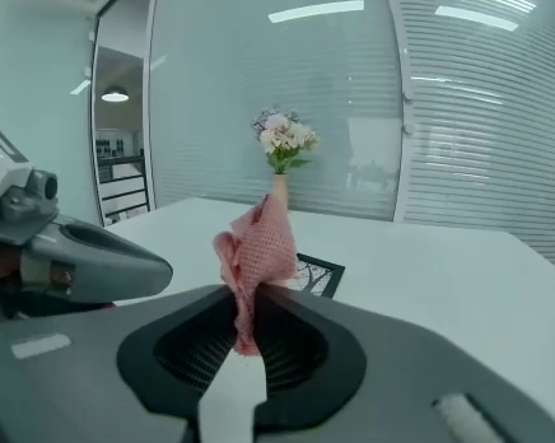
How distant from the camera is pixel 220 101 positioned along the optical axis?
2.014 feet

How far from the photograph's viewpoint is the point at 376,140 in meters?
0.517

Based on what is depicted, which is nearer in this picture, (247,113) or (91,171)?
(247,113)

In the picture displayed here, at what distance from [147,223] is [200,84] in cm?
58.6

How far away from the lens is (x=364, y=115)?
0.500 meters

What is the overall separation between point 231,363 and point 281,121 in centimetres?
47.4

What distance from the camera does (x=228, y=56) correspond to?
0.541 metres

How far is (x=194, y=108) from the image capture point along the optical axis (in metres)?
0.656

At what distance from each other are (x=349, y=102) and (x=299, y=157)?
0.751 ft

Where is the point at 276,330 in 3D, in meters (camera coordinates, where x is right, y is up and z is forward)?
(0.001, -0.054, 0.092)

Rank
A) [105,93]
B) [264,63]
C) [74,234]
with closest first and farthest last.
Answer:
[74,234] < [264,63] < [105,93]

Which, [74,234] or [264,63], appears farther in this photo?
[264,63]

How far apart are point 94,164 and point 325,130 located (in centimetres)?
173.4

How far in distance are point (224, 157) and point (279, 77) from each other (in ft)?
1.163

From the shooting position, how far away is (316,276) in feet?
1.024

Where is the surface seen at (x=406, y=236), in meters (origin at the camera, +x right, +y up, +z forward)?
(0.338, -0.046, 0.475)

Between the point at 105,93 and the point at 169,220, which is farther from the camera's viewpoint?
the point at 105,93

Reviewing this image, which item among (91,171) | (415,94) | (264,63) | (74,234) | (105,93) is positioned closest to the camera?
(74,234)

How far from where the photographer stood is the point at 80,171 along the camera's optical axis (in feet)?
3.306

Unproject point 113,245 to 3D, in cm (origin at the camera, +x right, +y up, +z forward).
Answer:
(-13.7, -2.5, 13.0)

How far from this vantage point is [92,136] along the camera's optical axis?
3.359ft

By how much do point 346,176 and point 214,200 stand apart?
48.9cm

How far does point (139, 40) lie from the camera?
111.0cm
